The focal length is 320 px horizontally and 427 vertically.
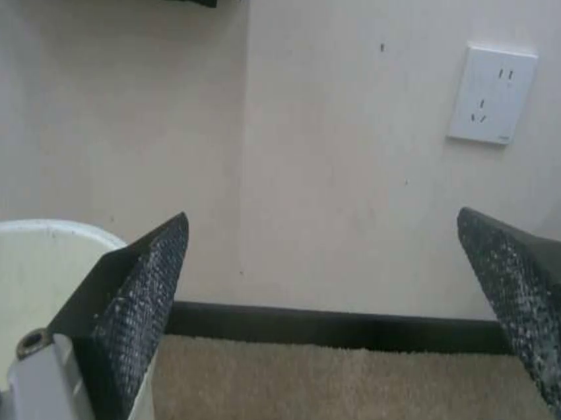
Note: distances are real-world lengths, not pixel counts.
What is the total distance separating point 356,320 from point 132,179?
38.8 cm

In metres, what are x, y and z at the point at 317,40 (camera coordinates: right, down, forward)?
(0.044, -0.152, 0.383)

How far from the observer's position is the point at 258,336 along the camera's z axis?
548 mm

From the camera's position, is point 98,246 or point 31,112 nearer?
point 98,246

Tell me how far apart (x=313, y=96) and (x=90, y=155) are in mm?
314

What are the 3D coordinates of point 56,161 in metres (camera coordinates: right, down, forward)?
(-0.313, -0.050, 0.461)

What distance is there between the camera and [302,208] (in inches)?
18.42

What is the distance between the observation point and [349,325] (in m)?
0.540

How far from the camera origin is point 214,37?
15.35 inches

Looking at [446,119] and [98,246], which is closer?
[98,246]

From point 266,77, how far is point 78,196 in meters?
0.309

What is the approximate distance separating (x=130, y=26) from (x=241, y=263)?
28.4 centimetres

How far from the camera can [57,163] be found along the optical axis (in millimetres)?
463

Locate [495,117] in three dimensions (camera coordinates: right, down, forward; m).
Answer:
(0.279, -0.090, 0.403)

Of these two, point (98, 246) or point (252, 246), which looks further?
point (252, 246)

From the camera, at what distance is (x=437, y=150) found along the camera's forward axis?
42.5cm

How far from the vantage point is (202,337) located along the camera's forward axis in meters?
0.551

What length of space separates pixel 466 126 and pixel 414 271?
0.596ft

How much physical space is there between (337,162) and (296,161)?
5.6 centimetres

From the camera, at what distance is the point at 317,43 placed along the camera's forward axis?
1.261 feet

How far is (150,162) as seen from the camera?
457mm
